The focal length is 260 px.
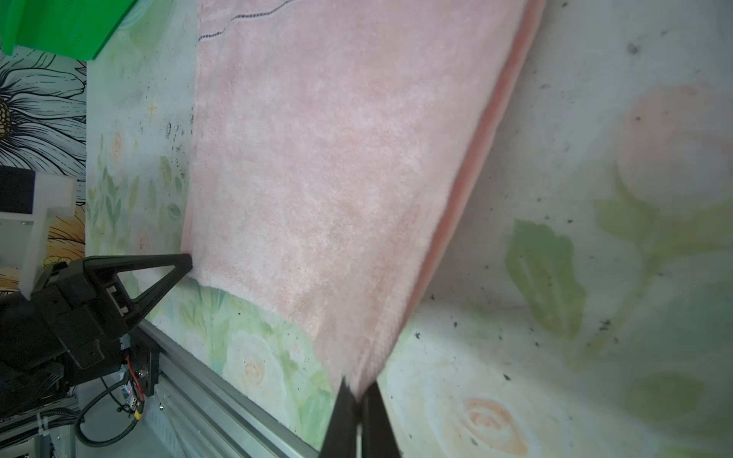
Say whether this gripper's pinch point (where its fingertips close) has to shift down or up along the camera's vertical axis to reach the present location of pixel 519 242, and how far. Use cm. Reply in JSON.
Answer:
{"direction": "up", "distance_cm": 5.0}

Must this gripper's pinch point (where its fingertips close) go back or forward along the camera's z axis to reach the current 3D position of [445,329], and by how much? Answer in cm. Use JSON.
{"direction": "forward", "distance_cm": 4.9}

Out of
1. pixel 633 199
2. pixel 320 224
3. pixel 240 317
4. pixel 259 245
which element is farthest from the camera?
pixel 240 317

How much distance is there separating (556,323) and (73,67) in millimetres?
863

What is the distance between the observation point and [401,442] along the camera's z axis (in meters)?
0.160

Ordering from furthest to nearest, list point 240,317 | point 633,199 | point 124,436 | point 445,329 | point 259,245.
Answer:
point 124,436 > point 240,317 > point 259,245 > point 445,329 > point 633,199

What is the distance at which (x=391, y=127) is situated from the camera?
14.5 cm

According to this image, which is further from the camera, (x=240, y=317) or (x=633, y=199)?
(x=240, y=317)

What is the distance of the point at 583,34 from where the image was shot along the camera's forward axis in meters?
0.110

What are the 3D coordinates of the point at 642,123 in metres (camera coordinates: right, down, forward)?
(0.112, -0.044, 0.101)

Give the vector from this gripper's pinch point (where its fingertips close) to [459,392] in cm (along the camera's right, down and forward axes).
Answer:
(5.6, 2.7, 4.7)

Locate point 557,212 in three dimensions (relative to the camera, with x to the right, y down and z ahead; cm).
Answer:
(9.0, -1.3, 11.6)

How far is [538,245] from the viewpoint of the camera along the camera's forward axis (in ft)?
0.394

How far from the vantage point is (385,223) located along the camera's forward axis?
0.495 feet

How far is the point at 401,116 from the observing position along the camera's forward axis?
0.465 ft

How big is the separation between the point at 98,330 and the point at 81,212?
1.772ft

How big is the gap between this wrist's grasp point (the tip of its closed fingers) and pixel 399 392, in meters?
0.080

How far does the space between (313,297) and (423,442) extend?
0.108 meters

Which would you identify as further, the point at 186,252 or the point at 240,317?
the point at 186,252

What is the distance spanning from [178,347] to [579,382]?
38.9 cm

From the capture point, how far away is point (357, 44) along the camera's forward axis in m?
0.155

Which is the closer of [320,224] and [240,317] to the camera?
[320,224]

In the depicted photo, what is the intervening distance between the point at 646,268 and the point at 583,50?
0.088m

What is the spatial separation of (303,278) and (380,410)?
12.8 centimetres

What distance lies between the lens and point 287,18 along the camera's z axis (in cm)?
18.8

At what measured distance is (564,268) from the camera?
115mm

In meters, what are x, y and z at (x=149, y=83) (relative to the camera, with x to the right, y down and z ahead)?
(-0.279, -0.199, 0.342)
